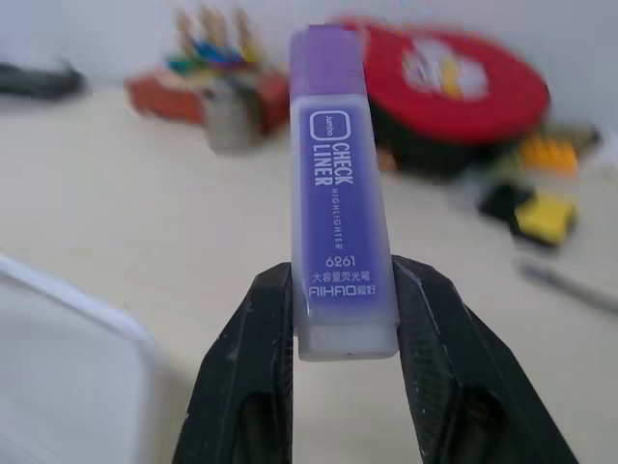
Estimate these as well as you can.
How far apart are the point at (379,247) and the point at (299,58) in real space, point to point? 7.1 cm
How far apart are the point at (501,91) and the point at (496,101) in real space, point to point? 2.3 cm
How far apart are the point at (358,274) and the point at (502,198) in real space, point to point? 32.5 cm
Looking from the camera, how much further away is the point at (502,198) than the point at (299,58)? 23.4 cm
